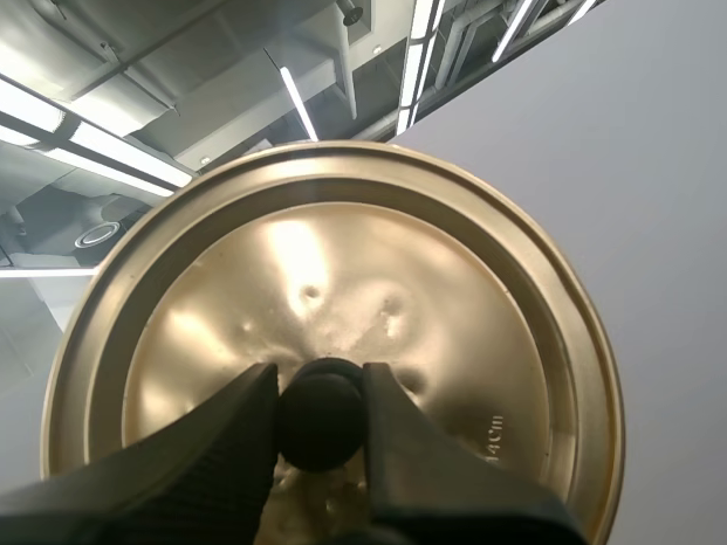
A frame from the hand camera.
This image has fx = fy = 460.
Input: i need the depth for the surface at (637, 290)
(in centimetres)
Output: 39.3
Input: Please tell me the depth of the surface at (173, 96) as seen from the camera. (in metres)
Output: 2.318
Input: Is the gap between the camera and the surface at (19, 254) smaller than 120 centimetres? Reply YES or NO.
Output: NO
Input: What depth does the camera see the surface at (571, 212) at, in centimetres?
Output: 40.4
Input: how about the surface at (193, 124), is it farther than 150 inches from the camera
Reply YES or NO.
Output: NO
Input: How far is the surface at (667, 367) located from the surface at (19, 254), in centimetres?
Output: 322.5
